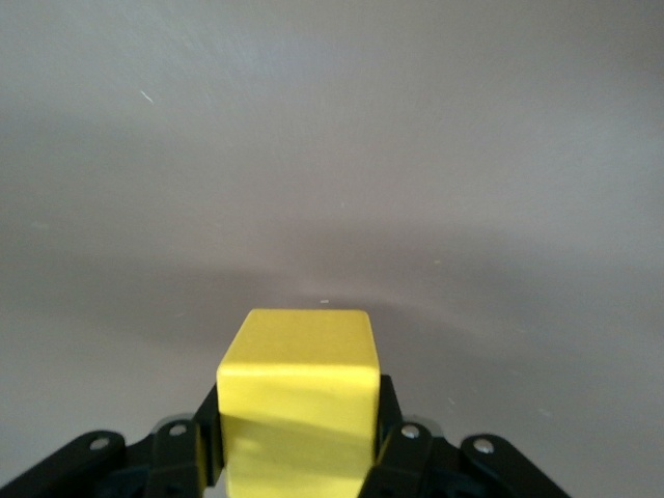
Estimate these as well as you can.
What's the distance to the spot at pixel (555, 377) from the camera position? Tell me briefly.
Answer:
Approximately 232 millimeters.
I need to know: is the spot at pixel (259, 305) nearer the camera than the block at (299, 393) is? Write 1 for yes and 0 for no.
Answer:
0
How far are the spot at pixel (259, 305) and the block at (299, 393) from each other? Tell me briefly.
Answer:
Roughly 106 millimeters in a straight line.
